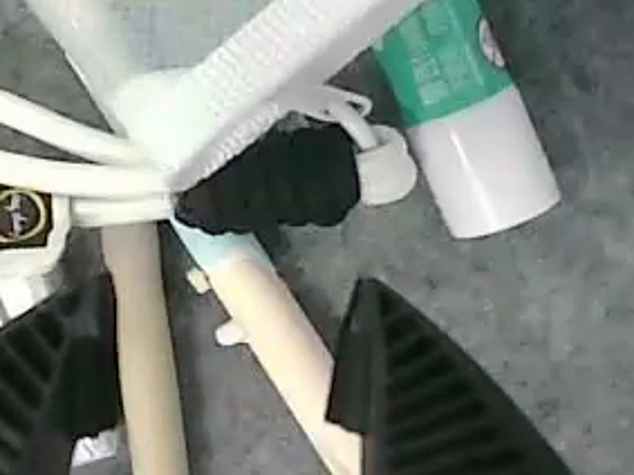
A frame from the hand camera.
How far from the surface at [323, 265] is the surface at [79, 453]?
Looks like 6.3 centimetres.
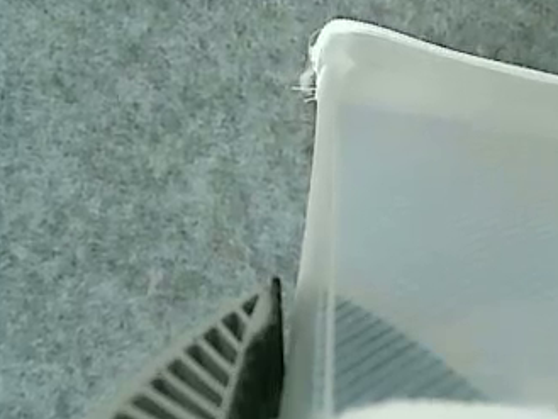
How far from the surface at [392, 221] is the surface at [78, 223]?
Looks like 10.1 centimetres.
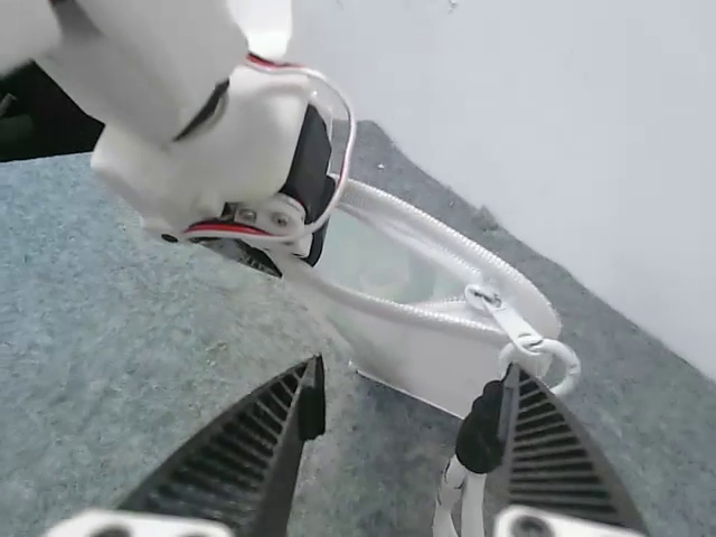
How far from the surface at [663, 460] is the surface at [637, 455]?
Looks like 1.9 centimetres.
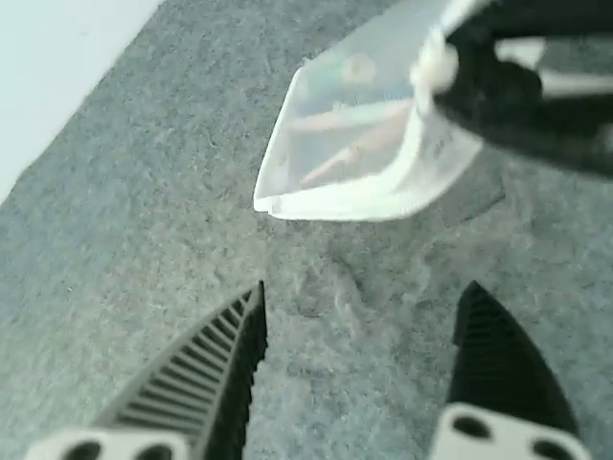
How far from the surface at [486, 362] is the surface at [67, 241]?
Looks like 43.5 centimetres.
